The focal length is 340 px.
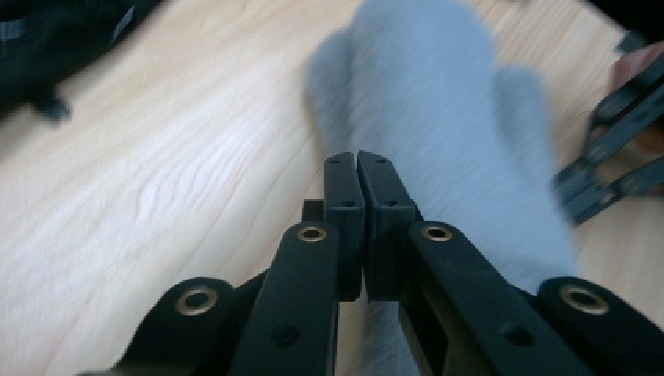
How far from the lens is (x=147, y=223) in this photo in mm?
158

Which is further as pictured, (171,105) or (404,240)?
(171,105)

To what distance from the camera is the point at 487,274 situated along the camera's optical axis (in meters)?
0.06

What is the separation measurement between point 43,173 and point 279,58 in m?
0.14

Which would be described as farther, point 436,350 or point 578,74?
point 578,74

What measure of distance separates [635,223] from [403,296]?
9.79 inches

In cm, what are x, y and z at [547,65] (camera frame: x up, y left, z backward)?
(10.6, -18.4, -28.9)

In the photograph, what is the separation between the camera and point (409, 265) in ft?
0.25

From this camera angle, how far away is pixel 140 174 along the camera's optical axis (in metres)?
0.17

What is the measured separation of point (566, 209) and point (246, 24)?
22.1 cm

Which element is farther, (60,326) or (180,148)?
(180,148)

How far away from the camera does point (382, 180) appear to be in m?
0.10

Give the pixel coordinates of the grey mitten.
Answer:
(439, 102)

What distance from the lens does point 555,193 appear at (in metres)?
0.18

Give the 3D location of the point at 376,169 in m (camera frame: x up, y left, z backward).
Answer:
(0.006, -0.014, -0.109)

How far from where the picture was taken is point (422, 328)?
0.239 feet

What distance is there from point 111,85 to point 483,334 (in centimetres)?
20.8

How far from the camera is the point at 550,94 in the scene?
0.896 feet
